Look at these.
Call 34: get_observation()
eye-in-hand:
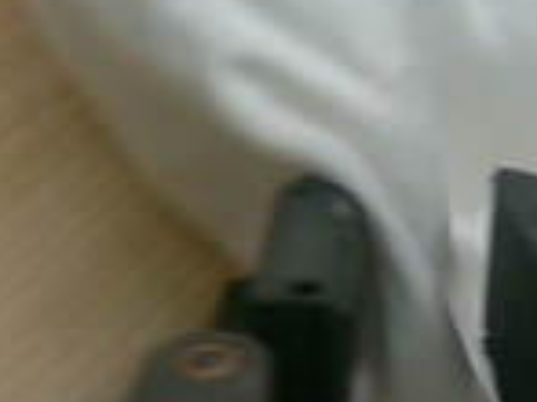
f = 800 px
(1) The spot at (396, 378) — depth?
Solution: about 103 millimeters
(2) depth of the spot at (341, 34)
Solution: about 132 millimeters
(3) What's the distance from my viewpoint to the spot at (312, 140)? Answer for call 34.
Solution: about 118 millimeters
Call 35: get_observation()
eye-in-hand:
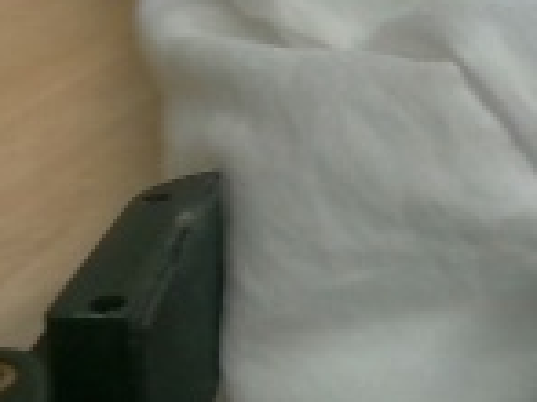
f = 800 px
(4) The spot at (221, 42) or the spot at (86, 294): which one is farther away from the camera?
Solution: the spot at (221, 42)
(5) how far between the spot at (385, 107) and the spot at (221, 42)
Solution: about 31 millimeters
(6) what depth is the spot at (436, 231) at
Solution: about 104 millimeters
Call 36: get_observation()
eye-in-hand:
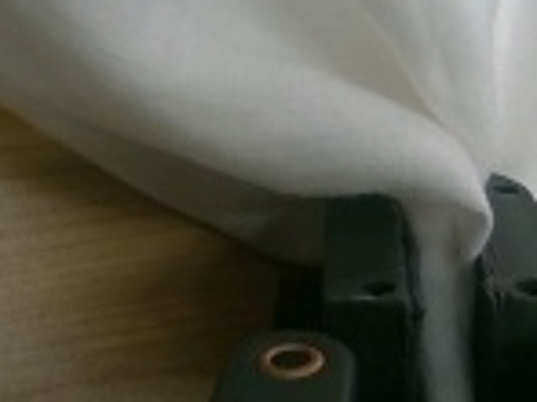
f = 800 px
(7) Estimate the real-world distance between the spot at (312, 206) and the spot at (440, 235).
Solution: about 15 millimeters
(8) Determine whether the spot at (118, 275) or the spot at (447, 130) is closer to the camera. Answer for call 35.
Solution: the spot at (118, 275)
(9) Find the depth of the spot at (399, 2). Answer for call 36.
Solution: about 96 millimeters
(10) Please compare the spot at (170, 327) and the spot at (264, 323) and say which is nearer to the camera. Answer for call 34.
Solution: the spot at (264, 323)
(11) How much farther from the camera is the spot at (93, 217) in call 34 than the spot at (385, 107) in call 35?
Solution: 76 millimeters
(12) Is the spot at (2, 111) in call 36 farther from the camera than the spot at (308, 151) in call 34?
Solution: no
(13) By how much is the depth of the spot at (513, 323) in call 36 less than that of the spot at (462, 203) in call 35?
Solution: 29 millimeters
